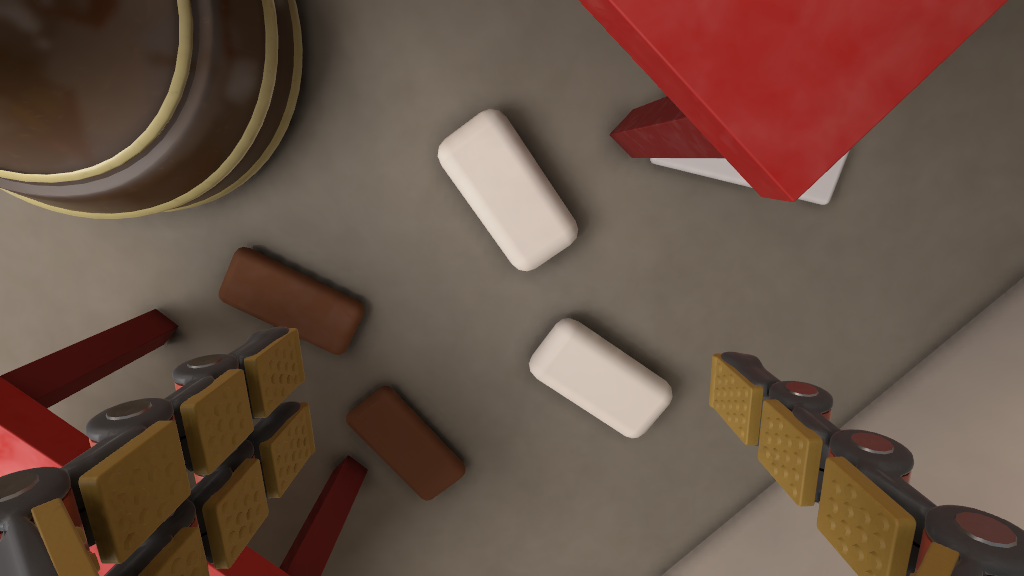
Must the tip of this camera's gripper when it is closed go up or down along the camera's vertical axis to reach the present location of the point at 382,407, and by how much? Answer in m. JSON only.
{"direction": "down", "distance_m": 0.187}

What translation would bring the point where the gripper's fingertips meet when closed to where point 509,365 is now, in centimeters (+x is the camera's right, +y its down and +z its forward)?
(-0.3, 11.3, 77.2)

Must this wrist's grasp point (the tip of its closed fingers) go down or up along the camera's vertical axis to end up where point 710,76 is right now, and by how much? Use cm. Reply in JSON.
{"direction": "up", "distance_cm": 17.8}

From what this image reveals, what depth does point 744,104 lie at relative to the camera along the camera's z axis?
351 millimetres

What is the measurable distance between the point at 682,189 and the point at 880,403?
0.566m

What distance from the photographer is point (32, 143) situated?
1.995ft

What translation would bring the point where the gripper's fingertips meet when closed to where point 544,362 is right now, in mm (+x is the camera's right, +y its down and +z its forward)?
(58, 99, 710)

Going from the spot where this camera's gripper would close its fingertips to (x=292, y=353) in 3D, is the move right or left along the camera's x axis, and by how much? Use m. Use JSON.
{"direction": "left", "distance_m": 0.067}

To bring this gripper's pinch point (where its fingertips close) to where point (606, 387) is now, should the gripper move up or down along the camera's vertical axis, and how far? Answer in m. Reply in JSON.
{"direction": "down", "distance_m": 0.144}

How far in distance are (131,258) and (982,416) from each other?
144.0 centimetres

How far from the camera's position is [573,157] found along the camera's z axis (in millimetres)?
844

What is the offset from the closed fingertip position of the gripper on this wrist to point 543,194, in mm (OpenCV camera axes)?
(52, -181, 636)

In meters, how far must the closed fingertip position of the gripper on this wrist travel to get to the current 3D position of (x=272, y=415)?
0.074

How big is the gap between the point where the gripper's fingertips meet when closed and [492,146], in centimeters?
66.5

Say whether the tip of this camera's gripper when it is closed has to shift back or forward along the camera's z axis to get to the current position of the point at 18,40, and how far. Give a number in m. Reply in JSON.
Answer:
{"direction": "forward", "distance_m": 0.336}

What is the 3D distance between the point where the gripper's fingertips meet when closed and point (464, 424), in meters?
0.840

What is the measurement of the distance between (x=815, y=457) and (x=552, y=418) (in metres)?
0.879

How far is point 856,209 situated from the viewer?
0.870 meters

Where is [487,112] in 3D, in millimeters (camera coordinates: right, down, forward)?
(-38, -273, 780)

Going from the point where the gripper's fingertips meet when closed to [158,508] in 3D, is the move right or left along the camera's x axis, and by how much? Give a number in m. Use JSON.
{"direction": "left", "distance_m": 0.068}
